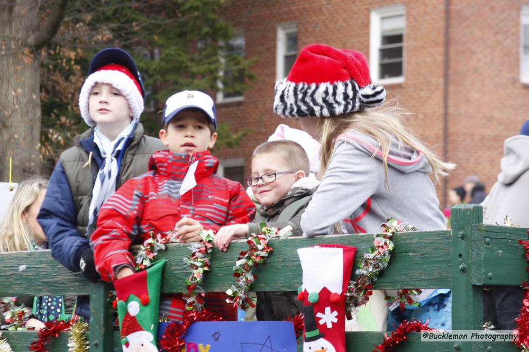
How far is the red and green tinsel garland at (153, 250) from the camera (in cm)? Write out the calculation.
Opposite edges: (135, 269), (175, 234)
True size ≈ 24.6 cm
Apparent size = √((175 - 135)² + (269 - 234)²) = 53 px
Focal length ≈ 1550 px
Depth = focal length · true size / apparent size = 1550 · 24.6 / 53 = 719.4 cm
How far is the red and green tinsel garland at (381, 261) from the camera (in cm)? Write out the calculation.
Opposite edges: (397, 220), (397, 306)
True size ≈ 32.7 cm
Apparent size = 306 - 220 = 86 px
Depth = focal length · true size / apparent size = 1550 · 32.7 / 86 = 589.4 cm
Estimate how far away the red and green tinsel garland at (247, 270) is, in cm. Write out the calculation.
Opposite edges: (264, 223), (236, 307)
True size ≈ 37.6 cm
Apparent size = √((264 - 236)² + (307 - 223)²) = 89 px
Depth = focal length · true size / apparent size = 1550 · 37.6 / 89 = 654.8 cm
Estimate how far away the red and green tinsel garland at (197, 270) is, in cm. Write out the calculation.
Opposite edges: (201, 231), (192, 311)
True size ≈ 35.7 cm
Apparent size = √((201 - 192)² + (311 - 231)²) = 81 px
Depth = focal length · true size / apparent size = 1550 · 35.7 / 81 = 683.1 cm
